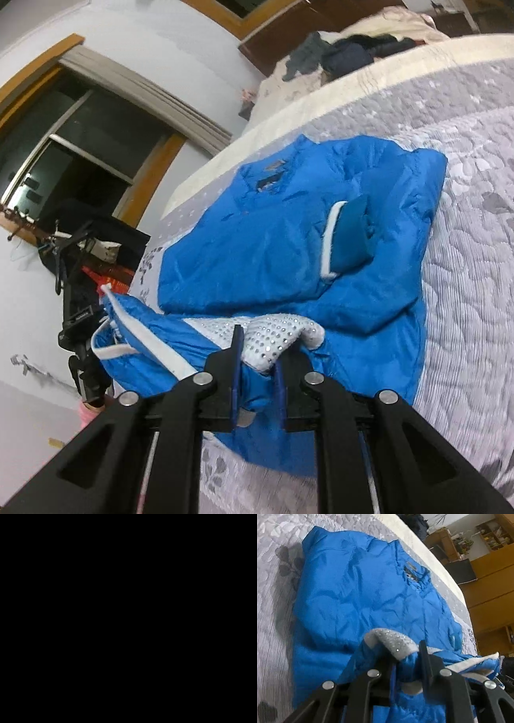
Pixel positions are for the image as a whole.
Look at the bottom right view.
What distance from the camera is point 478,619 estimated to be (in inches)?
61.64

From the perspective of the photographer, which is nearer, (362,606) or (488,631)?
(362,606)

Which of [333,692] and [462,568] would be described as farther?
[462,568]

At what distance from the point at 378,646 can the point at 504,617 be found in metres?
1.837

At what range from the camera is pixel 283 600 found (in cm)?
14.8

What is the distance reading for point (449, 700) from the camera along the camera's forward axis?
5.5cm

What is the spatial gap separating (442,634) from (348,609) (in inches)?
10.47

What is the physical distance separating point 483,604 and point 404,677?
6.255 feet

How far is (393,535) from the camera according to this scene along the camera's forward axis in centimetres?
40.7

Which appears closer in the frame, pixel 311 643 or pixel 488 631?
pixel 311 643

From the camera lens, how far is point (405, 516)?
0.719 metres

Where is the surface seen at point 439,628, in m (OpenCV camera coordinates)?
(0.136, 0.027, 0.357)

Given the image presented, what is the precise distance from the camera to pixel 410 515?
66.8 centimetres

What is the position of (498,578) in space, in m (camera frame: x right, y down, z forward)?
(1.454, -0.509, 1.454)

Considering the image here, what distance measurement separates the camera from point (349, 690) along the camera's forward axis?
7.3 centimetres

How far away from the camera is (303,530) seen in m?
0.185

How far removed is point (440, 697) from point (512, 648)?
202.3 cm

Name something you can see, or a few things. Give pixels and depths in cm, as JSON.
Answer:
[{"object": "small bright blue padded jacket", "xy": [364, 596], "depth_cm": 20.0}]
